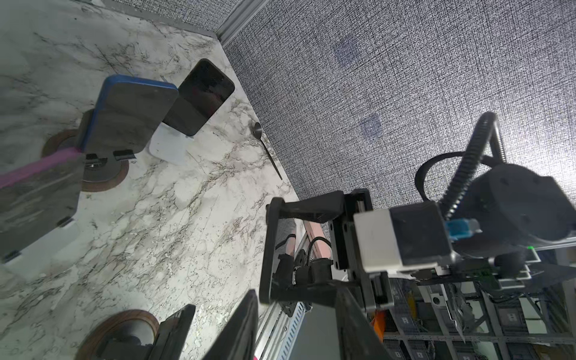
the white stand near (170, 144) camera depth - 42 cm
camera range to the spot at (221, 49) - 68 cm
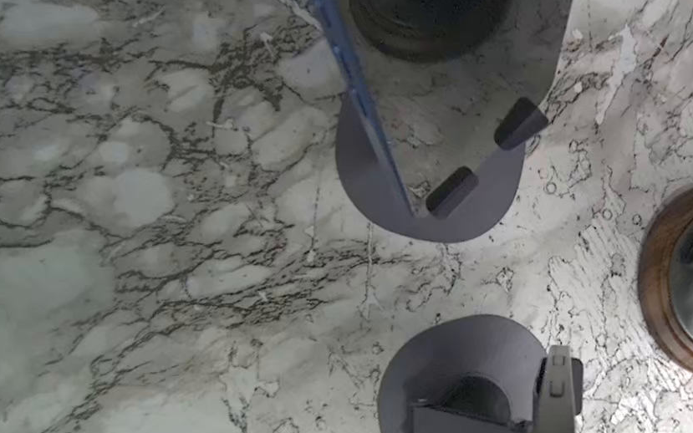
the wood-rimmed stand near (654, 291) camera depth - 24 cm
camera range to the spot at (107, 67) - 27 cm
